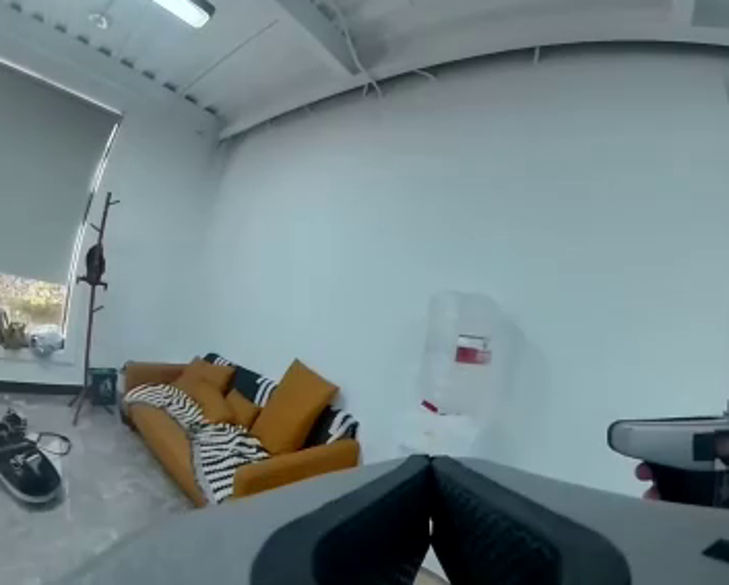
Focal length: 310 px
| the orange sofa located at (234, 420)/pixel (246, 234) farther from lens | Pixel (246, 234). |
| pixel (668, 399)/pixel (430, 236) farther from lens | Pixel (430, 236). |
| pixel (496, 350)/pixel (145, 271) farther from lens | Pixel (145, 271). |
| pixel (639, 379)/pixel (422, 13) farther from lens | Pixel (422, 13). |
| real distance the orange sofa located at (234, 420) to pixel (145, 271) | 1.9 metres. |
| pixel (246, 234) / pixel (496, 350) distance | 2.2 metres. |
